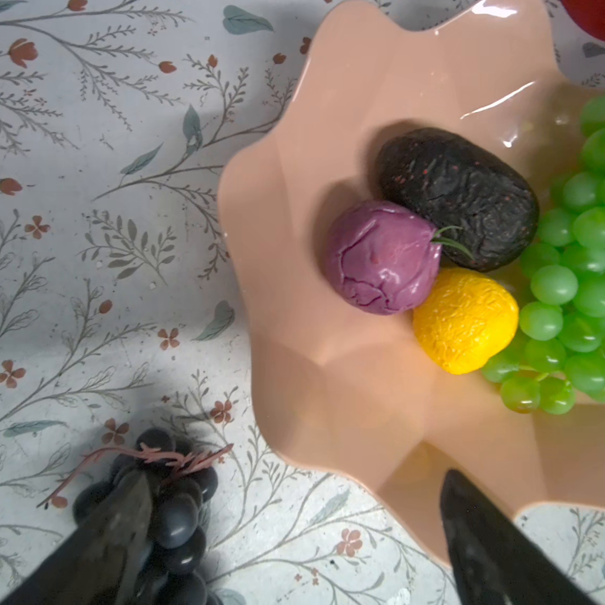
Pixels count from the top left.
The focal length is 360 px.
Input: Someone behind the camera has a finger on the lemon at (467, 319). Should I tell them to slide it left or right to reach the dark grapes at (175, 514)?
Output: left
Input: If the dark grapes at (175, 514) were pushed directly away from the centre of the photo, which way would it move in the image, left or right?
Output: left
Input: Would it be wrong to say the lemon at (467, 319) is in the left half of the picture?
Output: yes
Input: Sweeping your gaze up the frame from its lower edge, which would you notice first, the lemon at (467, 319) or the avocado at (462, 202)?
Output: the lemon
